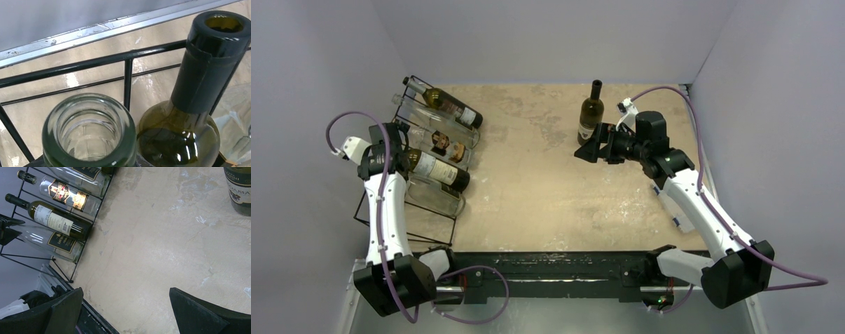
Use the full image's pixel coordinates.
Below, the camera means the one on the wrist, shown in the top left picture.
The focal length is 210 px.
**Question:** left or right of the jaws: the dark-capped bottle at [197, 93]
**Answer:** Right

